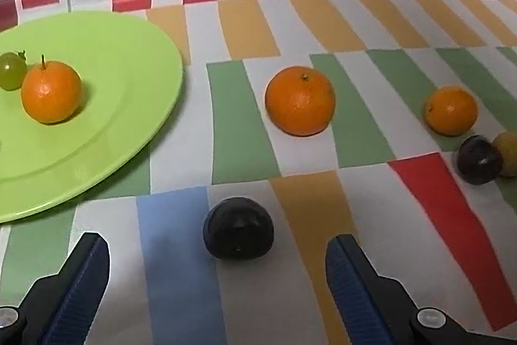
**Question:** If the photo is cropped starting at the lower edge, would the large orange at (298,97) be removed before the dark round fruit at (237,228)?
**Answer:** no

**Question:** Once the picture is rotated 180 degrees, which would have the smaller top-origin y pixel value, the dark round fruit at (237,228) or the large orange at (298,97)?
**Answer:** the dark round fruit

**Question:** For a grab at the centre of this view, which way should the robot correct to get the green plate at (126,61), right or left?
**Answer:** left

